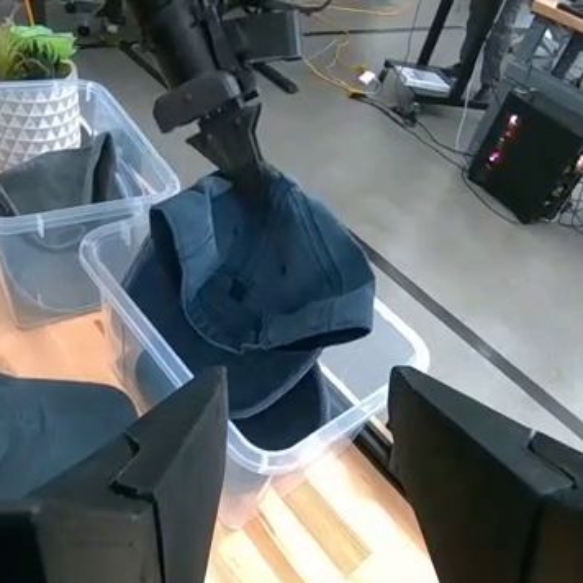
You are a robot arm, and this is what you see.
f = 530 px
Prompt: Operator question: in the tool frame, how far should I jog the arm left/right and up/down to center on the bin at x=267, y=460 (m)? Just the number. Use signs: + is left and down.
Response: 0.010, 0.152

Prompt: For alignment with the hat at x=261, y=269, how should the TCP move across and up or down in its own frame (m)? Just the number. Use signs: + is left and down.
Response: 0.015, 0.080

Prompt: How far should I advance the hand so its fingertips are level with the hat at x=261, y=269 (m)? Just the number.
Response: 0.332

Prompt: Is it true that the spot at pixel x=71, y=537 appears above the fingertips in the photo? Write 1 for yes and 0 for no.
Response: 0

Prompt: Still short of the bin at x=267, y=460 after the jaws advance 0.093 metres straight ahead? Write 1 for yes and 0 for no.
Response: 1

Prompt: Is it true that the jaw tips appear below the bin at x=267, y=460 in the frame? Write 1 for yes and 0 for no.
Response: 0

